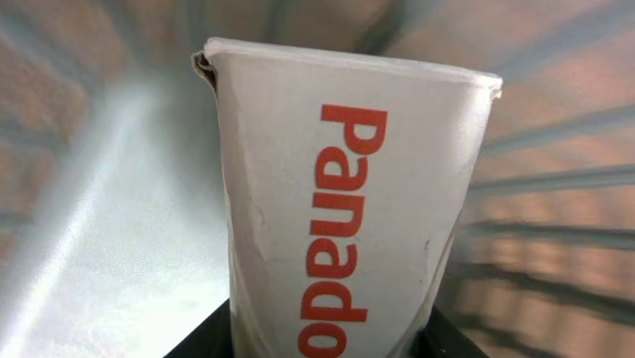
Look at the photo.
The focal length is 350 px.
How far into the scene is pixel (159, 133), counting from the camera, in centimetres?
19.1 centimetres

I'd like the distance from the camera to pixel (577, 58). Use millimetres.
303 millimetres

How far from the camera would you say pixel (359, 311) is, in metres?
0.063 metres

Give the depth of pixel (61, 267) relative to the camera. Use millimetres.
176 millimetres

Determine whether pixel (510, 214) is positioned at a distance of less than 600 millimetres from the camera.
yes

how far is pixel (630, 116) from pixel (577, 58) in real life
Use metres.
0.076 metres

